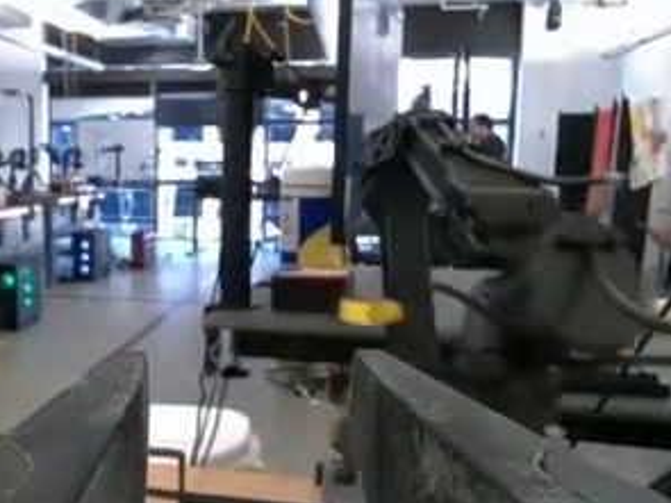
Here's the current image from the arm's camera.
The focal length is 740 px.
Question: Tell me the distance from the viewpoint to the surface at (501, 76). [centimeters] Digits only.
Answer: 594.2

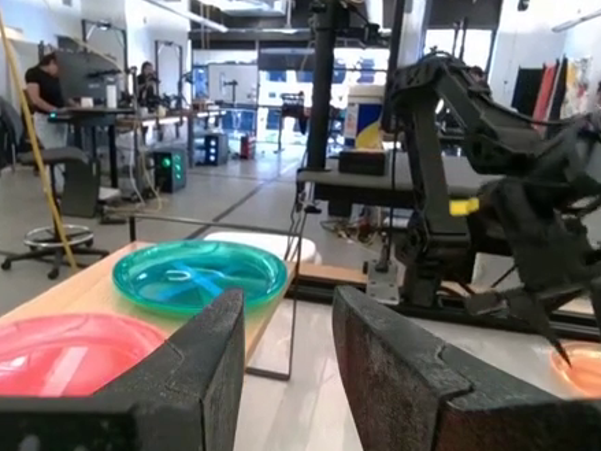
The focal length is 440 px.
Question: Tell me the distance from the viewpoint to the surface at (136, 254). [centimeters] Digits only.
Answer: 41.6

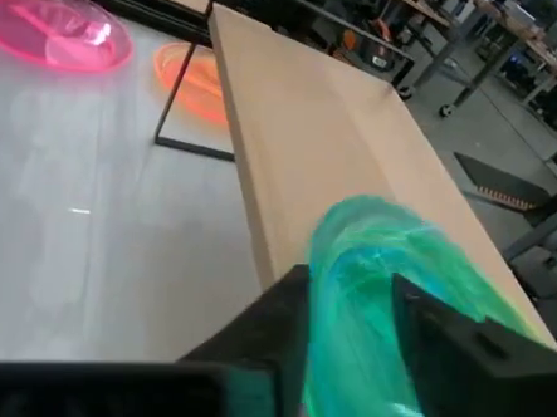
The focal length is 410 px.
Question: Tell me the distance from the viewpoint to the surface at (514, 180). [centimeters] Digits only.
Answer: 356.3

